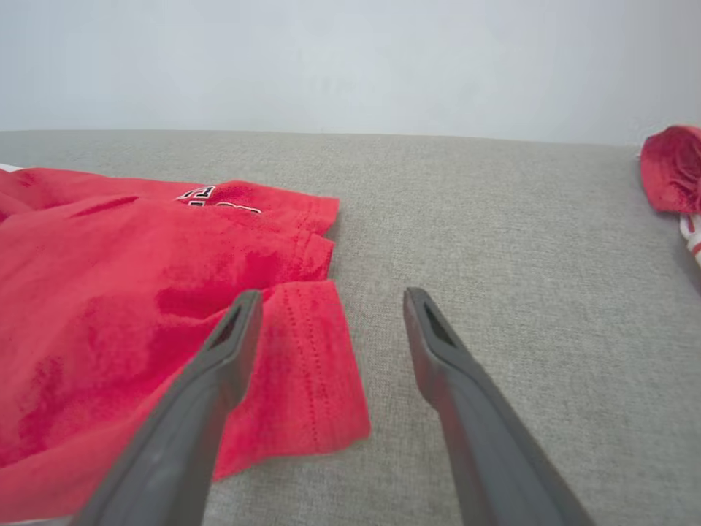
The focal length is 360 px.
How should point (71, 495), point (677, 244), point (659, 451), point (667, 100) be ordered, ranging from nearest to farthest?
point (71, 495) < point (659, 451) < point (677, 244) < point (667, 100)

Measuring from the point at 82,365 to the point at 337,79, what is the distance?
45.3cm

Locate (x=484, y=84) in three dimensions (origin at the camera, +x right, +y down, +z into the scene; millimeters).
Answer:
(162, -216, 450)

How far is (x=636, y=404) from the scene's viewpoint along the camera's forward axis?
5.35 inches

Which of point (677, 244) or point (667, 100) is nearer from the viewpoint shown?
point (677, 244)

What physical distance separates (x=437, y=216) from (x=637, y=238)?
116 mm

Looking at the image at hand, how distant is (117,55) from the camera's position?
506 millimetres

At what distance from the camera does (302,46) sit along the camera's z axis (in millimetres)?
462

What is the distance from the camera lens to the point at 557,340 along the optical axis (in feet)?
0.517

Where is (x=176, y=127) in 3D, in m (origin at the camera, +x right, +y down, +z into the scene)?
(-0.266, -0.207, 0.556)

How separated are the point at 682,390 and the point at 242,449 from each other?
0.173 meters

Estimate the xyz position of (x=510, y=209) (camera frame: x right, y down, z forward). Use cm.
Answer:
(10.3, -3.4, 23.4)

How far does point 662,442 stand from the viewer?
125 mm

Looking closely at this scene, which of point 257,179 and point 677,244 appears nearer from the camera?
point 677,244

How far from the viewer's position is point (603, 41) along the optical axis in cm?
40.3

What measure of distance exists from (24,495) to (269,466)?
75 millimetres

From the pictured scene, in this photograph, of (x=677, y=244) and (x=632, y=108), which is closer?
(x=677, y=244)

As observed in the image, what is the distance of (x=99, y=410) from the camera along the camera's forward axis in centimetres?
12.4

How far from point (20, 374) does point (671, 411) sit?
0.804 ft

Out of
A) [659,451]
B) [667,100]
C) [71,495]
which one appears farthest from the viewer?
[667,100]

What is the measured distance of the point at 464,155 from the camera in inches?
11.89

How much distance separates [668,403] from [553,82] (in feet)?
1.369

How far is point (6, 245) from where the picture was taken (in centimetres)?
15.1
